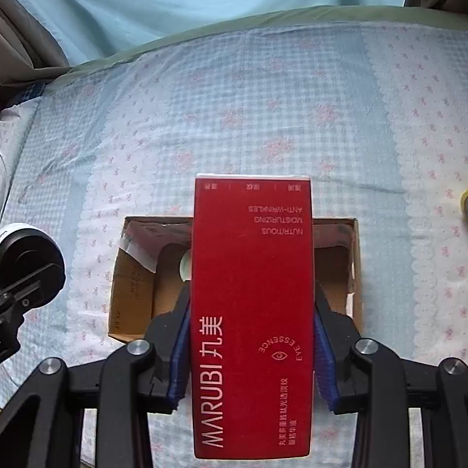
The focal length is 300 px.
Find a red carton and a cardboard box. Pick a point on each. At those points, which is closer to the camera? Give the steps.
Red carton: pixel (252, 319), depth ≈ 8.7 cm
Cardboard box: pixel (353, 265), depth ≈ 31.0 cm
Depths: 8.7 < 31.0
Answer: red carton
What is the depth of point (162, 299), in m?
0.445
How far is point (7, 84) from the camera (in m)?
0.734
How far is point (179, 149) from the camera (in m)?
0.543
